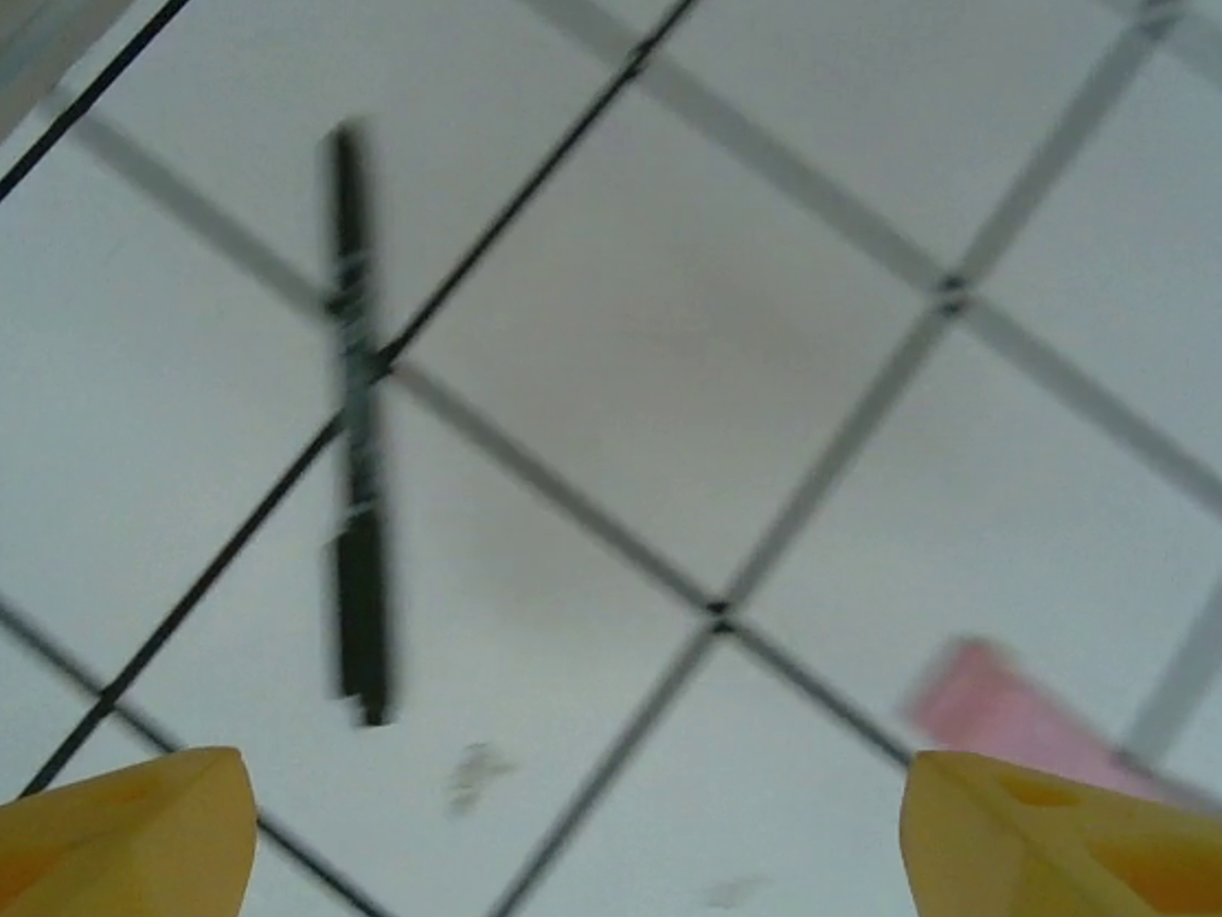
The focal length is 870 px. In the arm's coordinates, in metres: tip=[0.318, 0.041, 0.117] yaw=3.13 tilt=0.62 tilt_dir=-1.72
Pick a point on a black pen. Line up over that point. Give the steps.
Black pen: pixel (358, 494)
Where the gripper would land: (527, 694)
Gap right in the picture ≈ -0.040 m
Gap up in the picture ≈ 0.046 m
Picture right, in the arm's axes = (cos(yaw), sin(yaw)) = (cos(3.13), sin(3.13)) = (-1.000, 0.012)
Picture up, in the arm's axes = (-sin(yaw), cos(yaw)) = (-0.012, -1.000)
Move = gap right · picture right + gap up · picture up = -0.040 · (-1.000, 0.012) + 0.046 · (-0.012, -1.000) = (0.039, -0.046) m
New position = tip + move = (0.318, 0.041) + (0.039, -0.046) = (0.357, -0.005) m
Distance to move = √(0.039² + (-0.046)²) = 0.060 m
Lined up before the move (within 0.02 m)? 0.060 ≥ 0.02, so no
